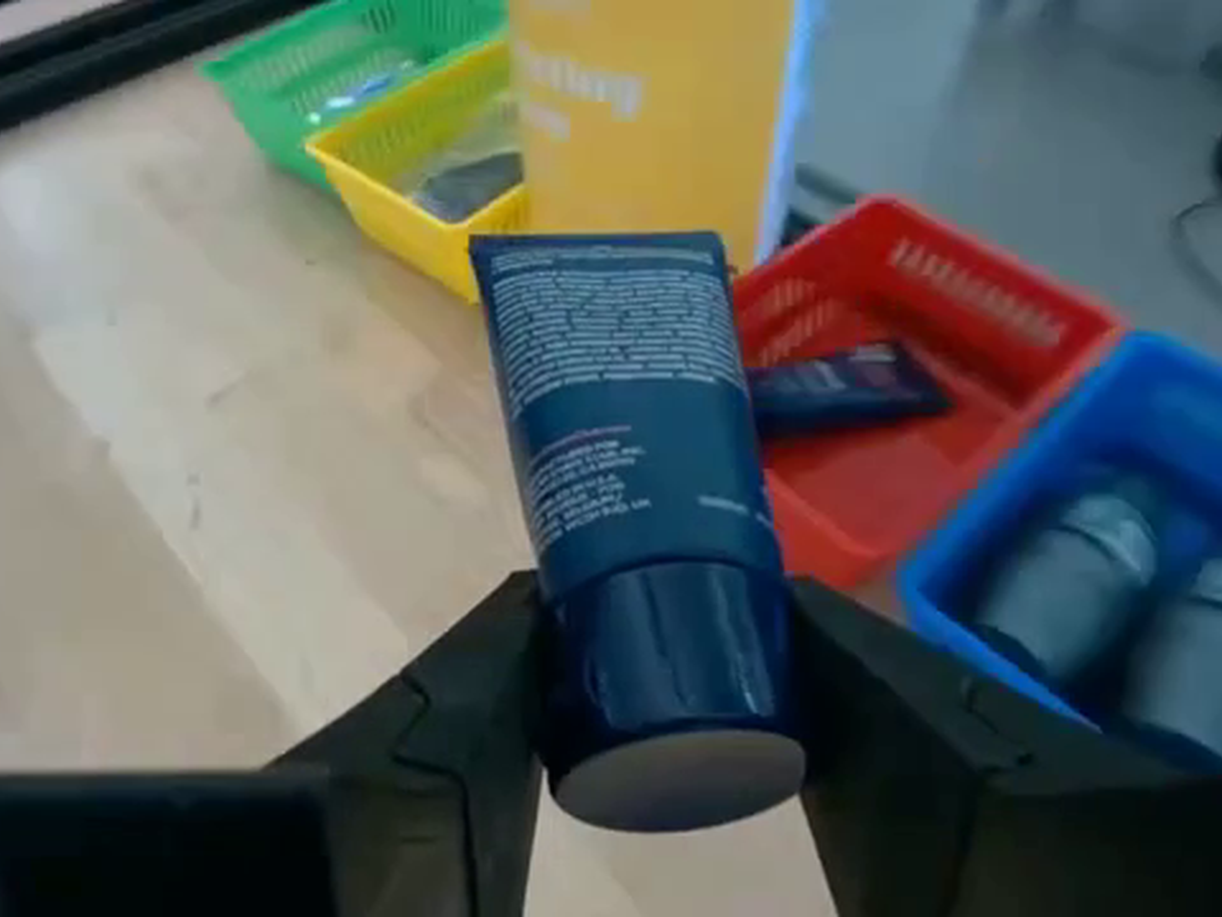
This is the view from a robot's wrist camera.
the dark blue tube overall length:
3in
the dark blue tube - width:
1in
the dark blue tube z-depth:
4in
